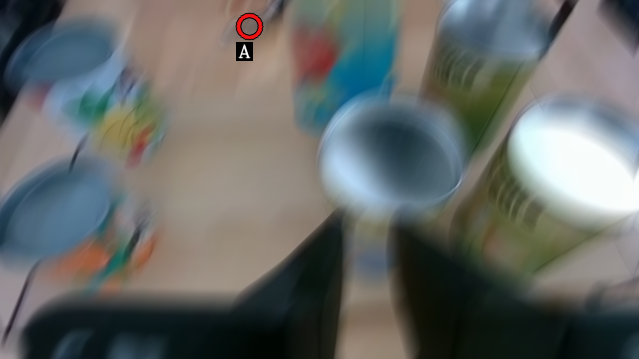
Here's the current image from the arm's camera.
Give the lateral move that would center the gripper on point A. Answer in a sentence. The lateral move that lines the hand up with point A is 0.115 metres to the left.
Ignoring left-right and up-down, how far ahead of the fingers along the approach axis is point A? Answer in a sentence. In the pointing direction, the distance still to close between the jaws and point A is 0.370 metres.
